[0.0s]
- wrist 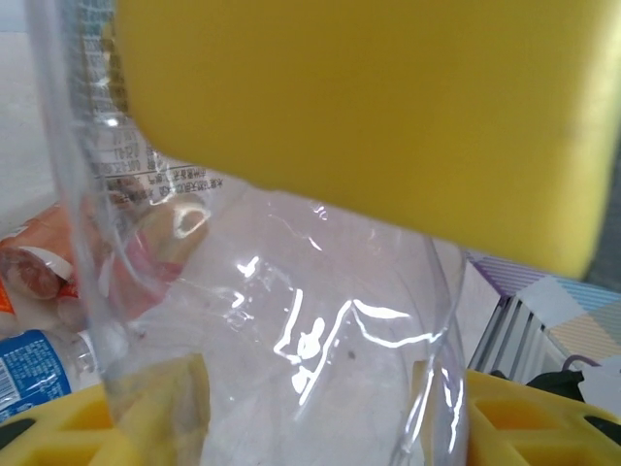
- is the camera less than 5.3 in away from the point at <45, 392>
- no
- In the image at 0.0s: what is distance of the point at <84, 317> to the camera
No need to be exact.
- 11 in
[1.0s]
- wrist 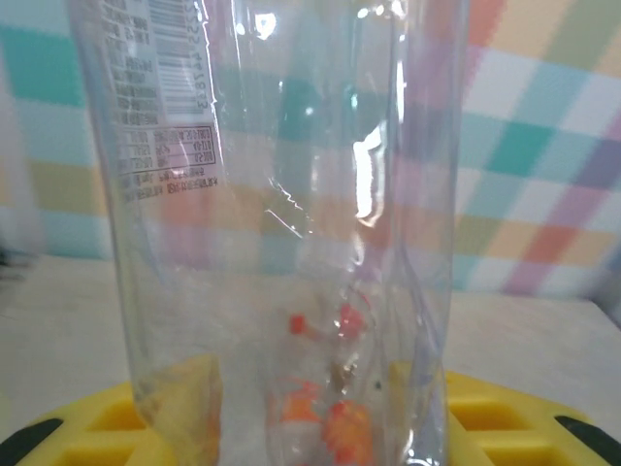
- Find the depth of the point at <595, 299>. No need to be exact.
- 33 in
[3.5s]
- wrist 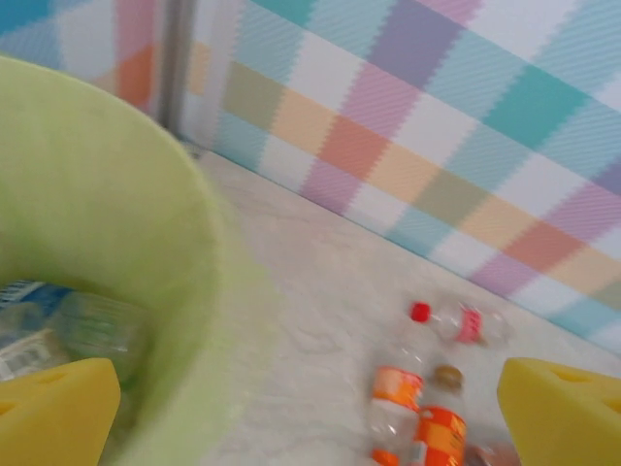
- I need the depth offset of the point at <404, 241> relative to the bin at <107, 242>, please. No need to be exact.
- 15 in
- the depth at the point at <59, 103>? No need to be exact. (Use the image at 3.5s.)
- 10 in
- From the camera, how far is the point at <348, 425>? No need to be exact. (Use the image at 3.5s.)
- 18 in
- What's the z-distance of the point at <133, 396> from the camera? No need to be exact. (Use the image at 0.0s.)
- 3 in
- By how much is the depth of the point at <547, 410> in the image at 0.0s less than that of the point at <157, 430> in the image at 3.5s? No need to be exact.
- 3 in
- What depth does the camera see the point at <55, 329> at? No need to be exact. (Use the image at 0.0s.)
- 12 in
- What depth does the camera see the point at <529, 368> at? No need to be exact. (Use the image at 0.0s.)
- 24 in
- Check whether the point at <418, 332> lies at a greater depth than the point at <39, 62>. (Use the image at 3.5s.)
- yes
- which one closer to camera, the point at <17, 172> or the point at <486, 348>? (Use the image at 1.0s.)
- the point at <17, 172>
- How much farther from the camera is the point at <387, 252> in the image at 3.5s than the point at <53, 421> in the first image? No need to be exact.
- 24 in
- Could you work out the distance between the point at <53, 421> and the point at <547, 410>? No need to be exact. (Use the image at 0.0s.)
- 3 in
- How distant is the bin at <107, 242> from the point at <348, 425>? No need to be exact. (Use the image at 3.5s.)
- 14 in
